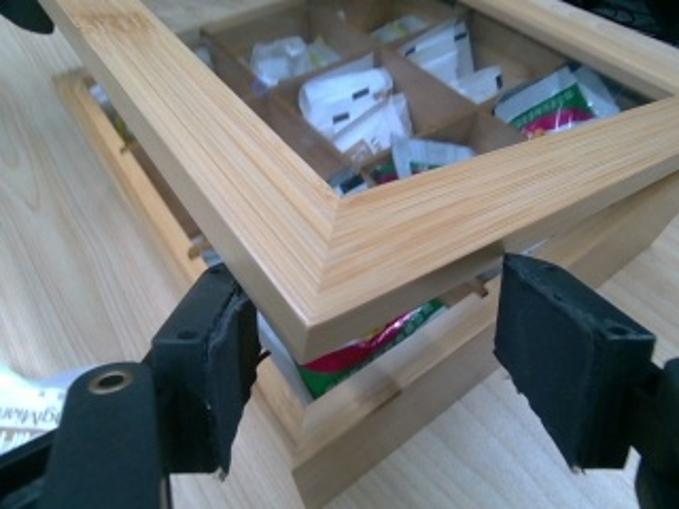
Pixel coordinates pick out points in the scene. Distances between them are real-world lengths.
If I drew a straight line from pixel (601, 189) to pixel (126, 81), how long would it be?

Around 12.8 cm.

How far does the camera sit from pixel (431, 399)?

It's about 16.6 cm away.

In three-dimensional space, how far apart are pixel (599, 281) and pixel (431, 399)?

About 11.9 cm.

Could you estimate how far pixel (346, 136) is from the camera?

Looks like 22.0 cm.

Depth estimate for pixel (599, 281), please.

Roughly 22.6 cm.

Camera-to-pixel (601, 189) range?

11.9 cm or so.

